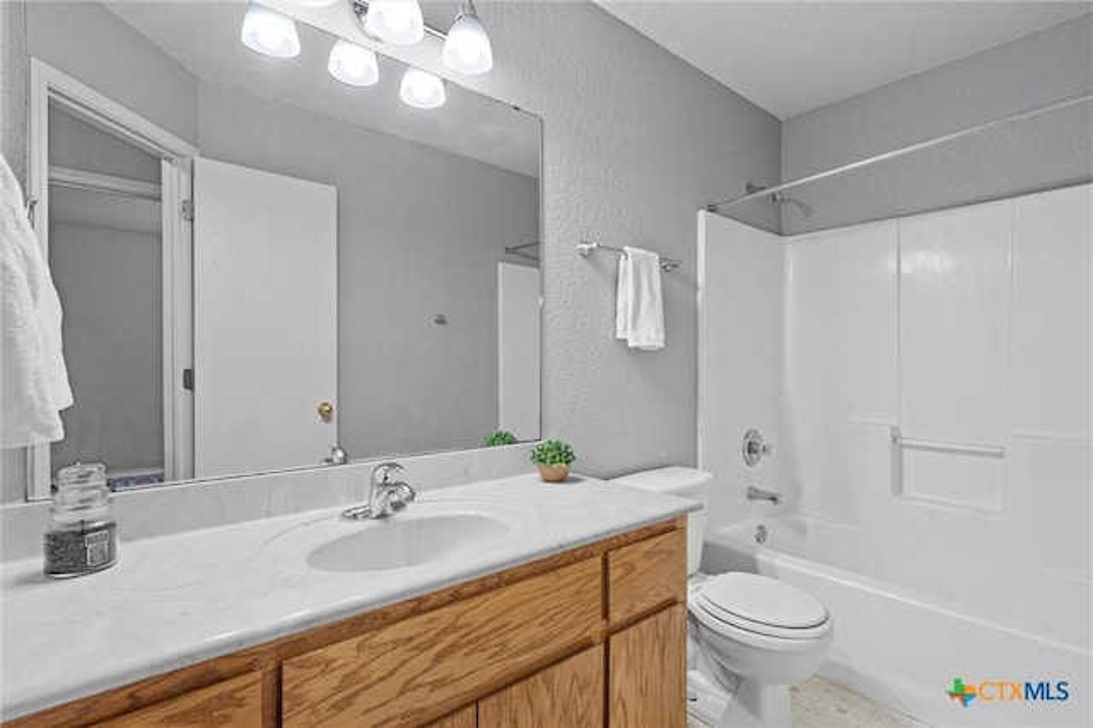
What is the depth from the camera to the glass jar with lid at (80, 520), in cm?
85.0
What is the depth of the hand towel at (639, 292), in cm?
191.1
